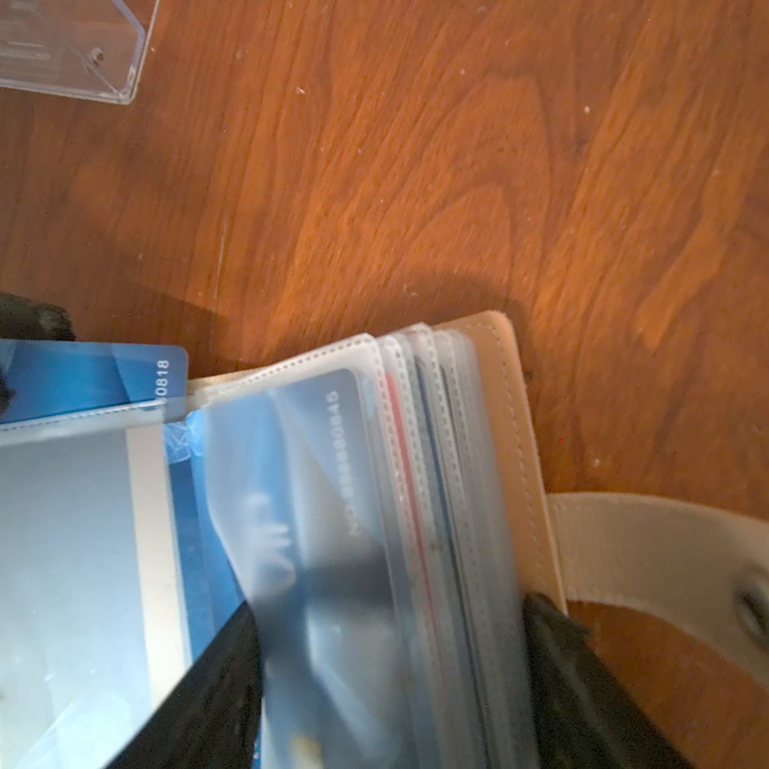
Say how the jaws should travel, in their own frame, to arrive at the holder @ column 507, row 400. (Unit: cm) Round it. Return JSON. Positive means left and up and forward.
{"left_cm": -2, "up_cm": 4, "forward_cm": 2}

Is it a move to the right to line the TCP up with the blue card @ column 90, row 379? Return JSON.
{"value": false}

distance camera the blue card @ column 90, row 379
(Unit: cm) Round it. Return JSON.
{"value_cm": 10}

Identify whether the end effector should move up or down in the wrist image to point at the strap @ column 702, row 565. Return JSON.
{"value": "up"}

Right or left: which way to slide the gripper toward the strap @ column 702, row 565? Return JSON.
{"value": "right"}

